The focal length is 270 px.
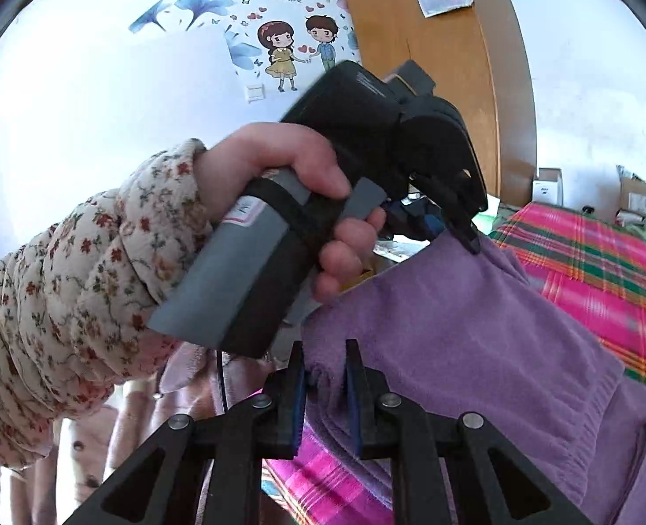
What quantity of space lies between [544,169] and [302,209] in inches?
63.28

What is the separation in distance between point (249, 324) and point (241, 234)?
0.035 metres

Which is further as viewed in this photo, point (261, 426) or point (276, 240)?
point (276, 240)

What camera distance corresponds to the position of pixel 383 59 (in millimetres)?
1131

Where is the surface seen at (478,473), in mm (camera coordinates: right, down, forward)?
(37, 49, 41)

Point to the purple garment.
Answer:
(460, 320)

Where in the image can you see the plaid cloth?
[592,254]

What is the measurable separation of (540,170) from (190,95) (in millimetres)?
1866

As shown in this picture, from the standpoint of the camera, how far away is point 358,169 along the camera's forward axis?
14.1cm

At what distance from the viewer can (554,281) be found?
244 millimetres

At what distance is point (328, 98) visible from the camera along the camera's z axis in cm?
12.2

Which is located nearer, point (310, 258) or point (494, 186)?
point (310, 258)

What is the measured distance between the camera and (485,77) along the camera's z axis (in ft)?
2.446

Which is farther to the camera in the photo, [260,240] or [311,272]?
[311,272]

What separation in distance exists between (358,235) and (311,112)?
0.234 ft

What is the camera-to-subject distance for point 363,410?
0.072 m

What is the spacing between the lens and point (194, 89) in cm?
102.3

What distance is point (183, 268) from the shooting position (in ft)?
0.344

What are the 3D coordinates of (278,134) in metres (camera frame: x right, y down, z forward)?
(-0.022, -0.062, 0.119)
